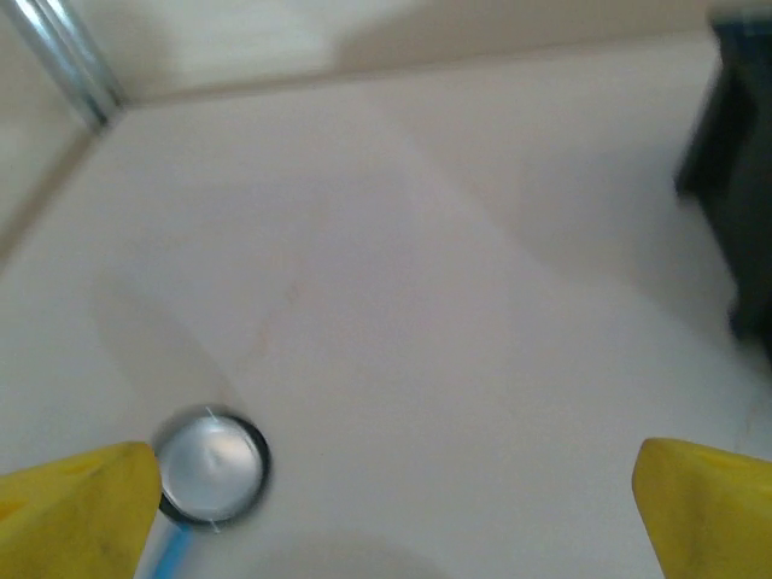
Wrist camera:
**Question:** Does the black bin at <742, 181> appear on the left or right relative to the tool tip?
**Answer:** right

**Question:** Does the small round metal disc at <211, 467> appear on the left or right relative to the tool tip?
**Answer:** left

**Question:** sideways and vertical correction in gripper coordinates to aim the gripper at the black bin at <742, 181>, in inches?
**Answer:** 5.8 inches right, then 1.1 inches up

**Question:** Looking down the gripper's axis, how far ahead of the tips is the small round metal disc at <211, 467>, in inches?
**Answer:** ~2.5 inches

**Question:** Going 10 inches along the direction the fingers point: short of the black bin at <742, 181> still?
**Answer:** no

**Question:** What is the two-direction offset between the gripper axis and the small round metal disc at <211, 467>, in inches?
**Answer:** 2.7 inches left, then 2.6 inches down

